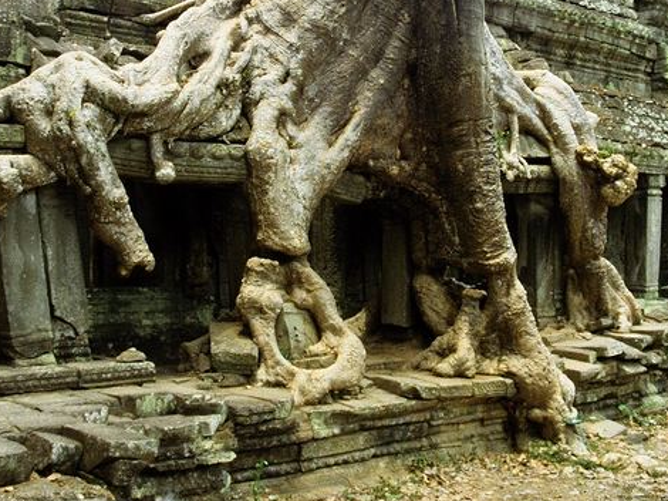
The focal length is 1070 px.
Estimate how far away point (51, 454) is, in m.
4.49
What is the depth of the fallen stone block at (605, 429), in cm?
823.4
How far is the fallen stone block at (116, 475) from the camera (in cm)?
456.2
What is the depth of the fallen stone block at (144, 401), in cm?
552.0
